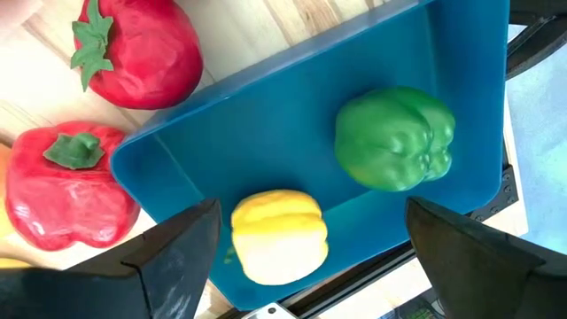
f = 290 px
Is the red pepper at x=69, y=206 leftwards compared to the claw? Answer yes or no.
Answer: Yes.
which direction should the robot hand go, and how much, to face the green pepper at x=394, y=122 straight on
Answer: 0.060 metres to the right and 0.012 metres up in the gripper's frame.
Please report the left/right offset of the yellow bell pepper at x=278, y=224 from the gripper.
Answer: About 0.018 metres to the left.
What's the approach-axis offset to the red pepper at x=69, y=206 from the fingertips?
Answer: Looks like 0.056 metres.
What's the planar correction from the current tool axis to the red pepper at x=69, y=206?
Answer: In the gripper's frame, pointing the fingers straight at the red pepper at x=69, y=206 calls for a shift of 0.142 metres to the left and 0.031 metres down.
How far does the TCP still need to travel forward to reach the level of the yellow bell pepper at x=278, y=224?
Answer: About 0.099 metres, forward only.
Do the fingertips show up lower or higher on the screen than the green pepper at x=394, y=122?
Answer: The fingertips are lower in the picture.
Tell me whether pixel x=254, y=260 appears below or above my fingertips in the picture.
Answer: In the picture, pixel x=254, y=260 is below the fingertips.
